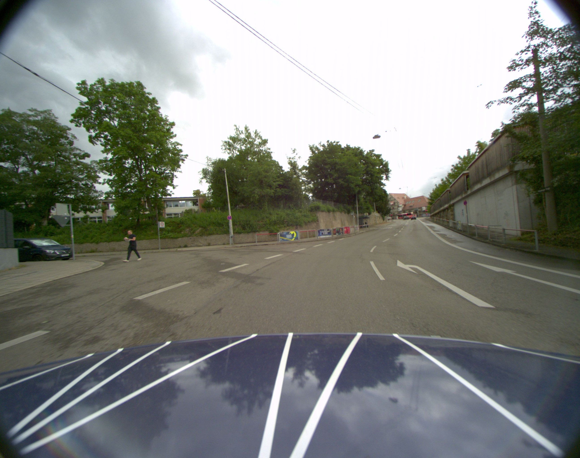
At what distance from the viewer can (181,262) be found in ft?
36.6

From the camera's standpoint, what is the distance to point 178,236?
23.5 meters

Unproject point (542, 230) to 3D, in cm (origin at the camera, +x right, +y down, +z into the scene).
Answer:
(1427, -6, 1157)

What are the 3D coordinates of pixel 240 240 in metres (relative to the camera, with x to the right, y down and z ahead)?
(-5.74, 1.04, 23.06)

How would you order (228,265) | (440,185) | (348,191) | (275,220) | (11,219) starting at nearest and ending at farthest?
(228,265), (11,219), (275,220), (348,191), (440,185)

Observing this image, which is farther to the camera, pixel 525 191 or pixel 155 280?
pixel 525 191

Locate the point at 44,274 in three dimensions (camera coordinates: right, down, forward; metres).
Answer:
(-11.33, 1.97, 9.37)

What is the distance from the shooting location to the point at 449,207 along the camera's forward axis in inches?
1282

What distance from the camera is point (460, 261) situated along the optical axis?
30.5 feet

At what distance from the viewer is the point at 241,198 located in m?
28.4

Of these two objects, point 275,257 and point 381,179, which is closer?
point 275,257

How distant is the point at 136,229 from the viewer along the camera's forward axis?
25.2 meters

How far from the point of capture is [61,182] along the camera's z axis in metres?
24.5

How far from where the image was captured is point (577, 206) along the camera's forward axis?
9.98 meters

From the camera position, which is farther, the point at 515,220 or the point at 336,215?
the point at 336,215

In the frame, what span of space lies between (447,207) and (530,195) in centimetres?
2812

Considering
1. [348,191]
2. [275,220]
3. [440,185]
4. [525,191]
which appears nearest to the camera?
[525,191]

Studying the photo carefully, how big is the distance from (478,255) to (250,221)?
777 inches

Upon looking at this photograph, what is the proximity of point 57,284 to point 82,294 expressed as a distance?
290 centimetres

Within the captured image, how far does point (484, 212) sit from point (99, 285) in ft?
90.1

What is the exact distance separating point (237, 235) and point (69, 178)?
22080 millimetres

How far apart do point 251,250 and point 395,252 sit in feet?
32.3

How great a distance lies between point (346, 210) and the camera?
39596 millimetres
